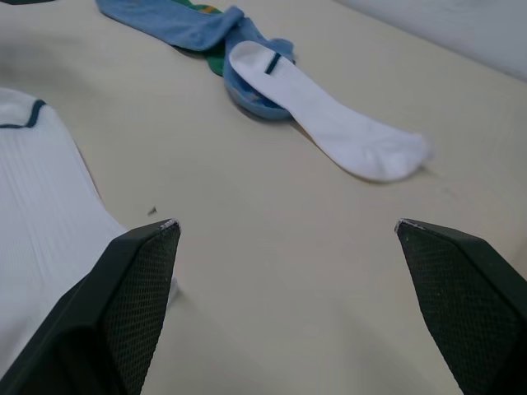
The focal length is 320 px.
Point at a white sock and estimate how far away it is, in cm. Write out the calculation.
Location: (366, 147)
Endpoints: (232, 66), (414, 170)
Size in pixels = sqrt((414 - 232)**2 + (170 - 66)**2) = 210 px
Actual size ~ 21.2 cm
Distance = focal length * actual size / size in pixels = 320 * 21.2 / 210 = 32.3 cm
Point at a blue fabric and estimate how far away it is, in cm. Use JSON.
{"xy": [185, 28], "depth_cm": 40.8}
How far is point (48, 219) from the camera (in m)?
0.204
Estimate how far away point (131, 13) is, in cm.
42.9
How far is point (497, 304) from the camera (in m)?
0.060
